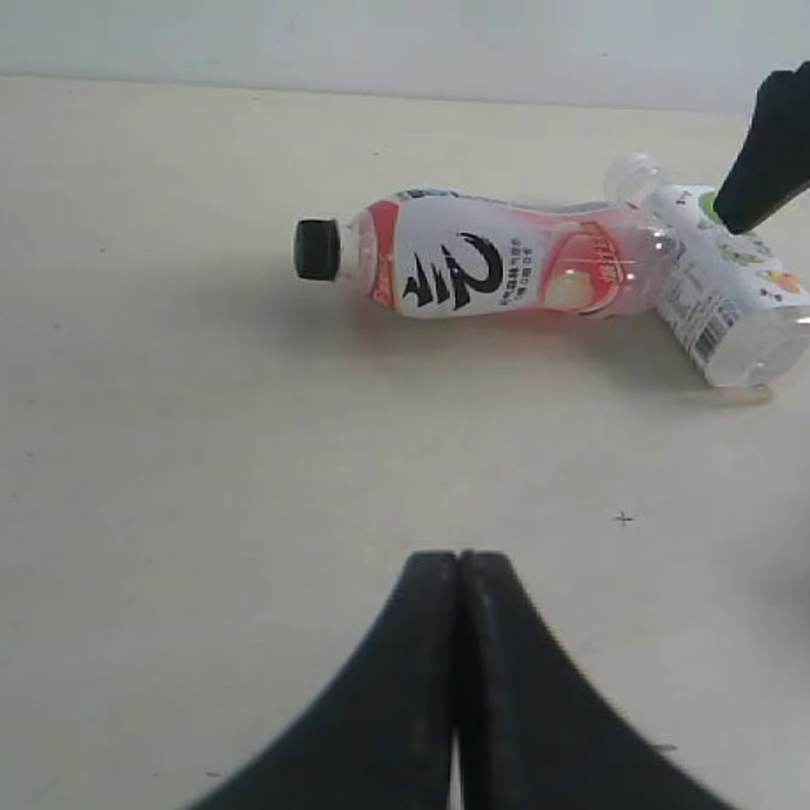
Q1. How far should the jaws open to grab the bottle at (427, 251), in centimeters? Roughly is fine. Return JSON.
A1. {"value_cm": 6}

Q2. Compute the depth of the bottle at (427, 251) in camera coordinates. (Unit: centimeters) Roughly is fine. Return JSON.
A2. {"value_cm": 42}

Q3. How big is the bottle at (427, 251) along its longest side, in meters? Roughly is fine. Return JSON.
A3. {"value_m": 0.21}

